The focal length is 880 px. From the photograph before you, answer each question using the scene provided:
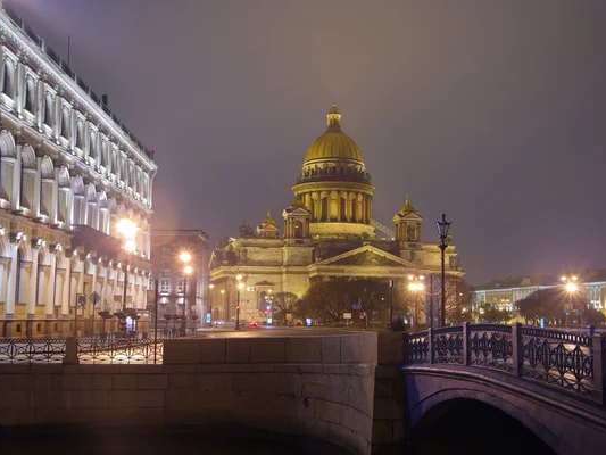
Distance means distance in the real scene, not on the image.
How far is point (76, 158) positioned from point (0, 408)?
35.6 metres

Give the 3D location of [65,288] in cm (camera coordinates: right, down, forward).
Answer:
(-1557, 399, 5796)

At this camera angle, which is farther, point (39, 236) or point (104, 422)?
point (39, 236)

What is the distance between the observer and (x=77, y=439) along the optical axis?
1069 inches

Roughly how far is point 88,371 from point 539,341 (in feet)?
52.0

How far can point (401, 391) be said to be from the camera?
22480mm

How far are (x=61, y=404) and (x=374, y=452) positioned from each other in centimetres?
1063

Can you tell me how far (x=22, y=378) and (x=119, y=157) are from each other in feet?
165

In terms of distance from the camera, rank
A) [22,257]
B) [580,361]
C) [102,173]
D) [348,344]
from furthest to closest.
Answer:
1. [102,173]
2. [22,257]
3. [348,344]
4. [580,361]

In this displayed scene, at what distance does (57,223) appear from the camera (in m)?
56.0

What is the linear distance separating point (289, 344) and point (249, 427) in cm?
281

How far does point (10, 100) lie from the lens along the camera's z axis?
48525mm

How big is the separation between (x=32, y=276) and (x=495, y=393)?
39.4m

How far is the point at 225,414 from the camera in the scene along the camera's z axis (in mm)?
27210

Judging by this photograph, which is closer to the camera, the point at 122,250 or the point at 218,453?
the point at 218,453

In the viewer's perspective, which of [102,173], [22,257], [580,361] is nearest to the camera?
[580,361]

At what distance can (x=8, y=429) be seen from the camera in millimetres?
27074

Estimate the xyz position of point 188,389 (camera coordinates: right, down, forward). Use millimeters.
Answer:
(-3568, 5036, 27431)

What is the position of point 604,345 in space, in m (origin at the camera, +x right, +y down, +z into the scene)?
(4.78, 1.87, 13.90)

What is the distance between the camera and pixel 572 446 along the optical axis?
1398 cm

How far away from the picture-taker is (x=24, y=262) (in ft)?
166

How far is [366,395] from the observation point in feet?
76.3
